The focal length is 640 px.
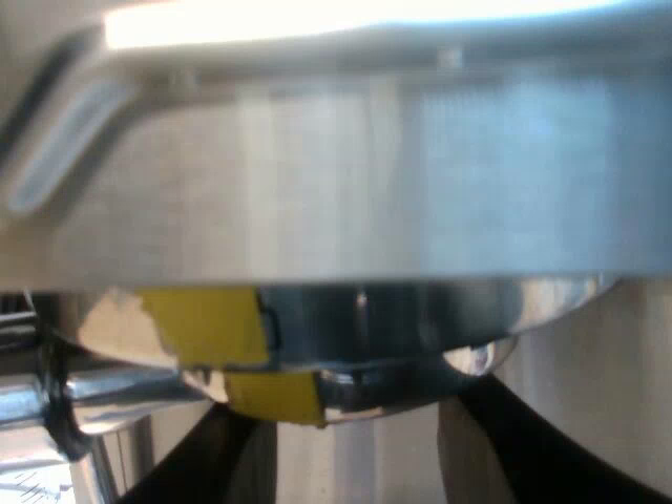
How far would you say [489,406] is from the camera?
8.8cm

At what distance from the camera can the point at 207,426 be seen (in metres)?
0.086

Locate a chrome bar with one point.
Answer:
[19, 404]

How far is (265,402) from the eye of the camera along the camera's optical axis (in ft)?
0.276

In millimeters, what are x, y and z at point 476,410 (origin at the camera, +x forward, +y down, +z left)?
(88, 20, -18)

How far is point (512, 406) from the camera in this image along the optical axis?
0.087 meters

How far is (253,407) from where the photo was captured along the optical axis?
0.085 m

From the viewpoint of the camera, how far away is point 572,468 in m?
0.071

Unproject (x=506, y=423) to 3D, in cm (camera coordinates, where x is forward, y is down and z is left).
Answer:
(8.3, 2.1, -2.1)

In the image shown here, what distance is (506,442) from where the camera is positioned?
0.259 feet

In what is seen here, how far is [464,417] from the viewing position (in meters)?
0.090
